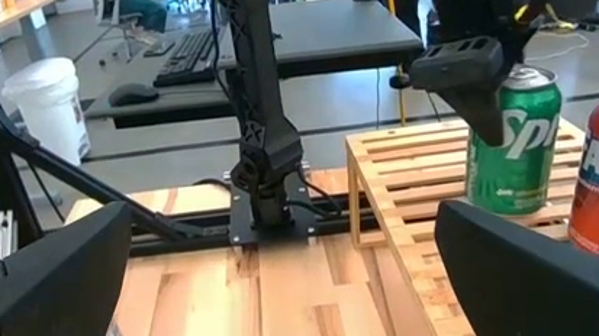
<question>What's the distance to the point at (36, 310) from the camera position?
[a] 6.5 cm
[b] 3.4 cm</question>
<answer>[a]</answer>
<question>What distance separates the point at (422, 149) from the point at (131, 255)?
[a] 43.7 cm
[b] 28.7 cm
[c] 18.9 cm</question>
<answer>[a]</answer>
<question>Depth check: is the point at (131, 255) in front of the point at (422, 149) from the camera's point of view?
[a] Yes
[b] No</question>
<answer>[b]</answer>
